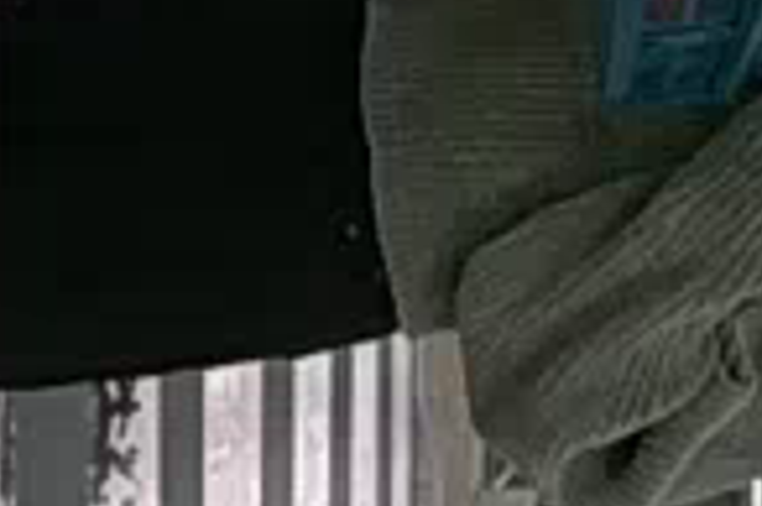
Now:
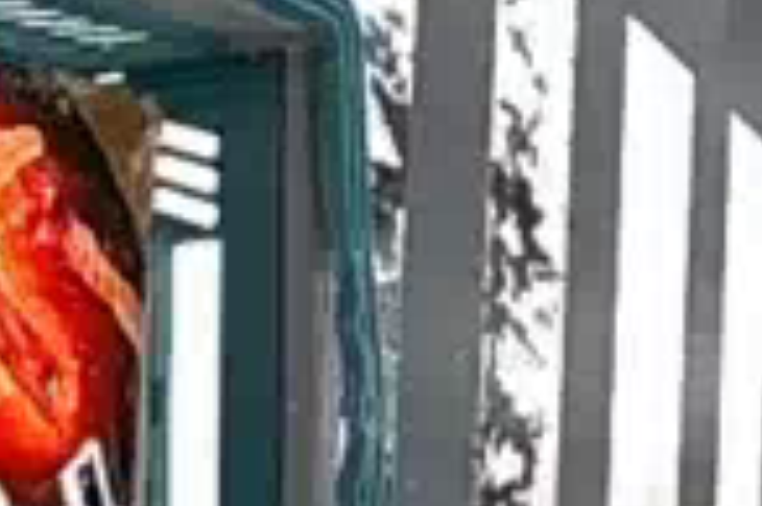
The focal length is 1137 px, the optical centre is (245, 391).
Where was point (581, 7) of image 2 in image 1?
out of view
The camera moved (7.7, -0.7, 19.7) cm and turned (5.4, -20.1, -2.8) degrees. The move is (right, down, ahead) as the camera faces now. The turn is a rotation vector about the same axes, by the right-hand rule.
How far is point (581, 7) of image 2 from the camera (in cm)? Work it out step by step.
Same point in image 1: out of view, so can't triangulate
Estimated depth ≈ 269.0 cm
